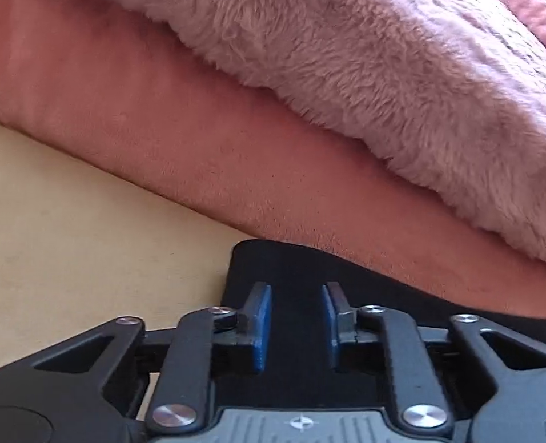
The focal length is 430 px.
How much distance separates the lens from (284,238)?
25.2cm

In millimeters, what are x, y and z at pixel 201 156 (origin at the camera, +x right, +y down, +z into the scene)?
(-41, -37, 241)

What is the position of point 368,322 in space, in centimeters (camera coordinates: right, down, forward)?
(2.5, 2.7, 10.8)

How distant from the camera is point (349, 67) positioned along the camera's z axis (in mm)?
254

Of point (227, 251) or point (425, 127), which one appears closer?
point (227, 251)

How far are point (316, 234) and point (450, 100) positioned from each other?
131 mm

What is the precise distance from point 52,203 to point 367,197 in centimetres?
19.5

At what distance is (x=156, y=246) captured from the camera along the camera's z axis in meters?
0.205

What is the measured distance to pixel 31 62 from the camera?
19.7 centimetres

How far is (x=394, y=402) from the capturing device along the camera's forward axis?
66 millimetres

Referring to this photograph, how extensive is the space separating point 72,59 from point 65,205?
0.082m

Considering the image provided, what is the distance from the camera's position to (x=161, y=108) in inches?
9.01

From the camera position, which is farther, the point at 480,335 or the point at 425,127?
the point at 425,127

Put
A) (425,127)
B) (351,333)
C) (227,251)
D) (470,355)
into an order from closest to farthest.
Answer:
1. (470,355)
2. (351,333)
3. (227,251)
4. (425,127)

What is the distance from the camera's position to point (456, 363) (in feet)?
0.290

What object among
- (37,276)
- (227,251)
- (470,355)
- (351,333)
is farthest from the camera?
(227,251)

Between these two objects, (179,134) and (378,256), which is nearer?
(179,134)

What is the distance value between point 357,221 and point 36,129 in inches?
7.99

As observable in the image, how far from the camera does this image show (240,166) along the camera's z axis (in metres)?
0.252

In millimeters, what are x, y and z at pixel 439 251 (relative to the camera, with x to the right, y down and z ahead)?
(122, 23, 300)

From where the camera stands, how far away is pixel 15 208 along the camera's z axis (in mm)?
175

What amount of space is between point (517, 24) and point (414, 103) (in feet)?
3.934

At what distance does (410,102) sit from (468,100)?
46 mm
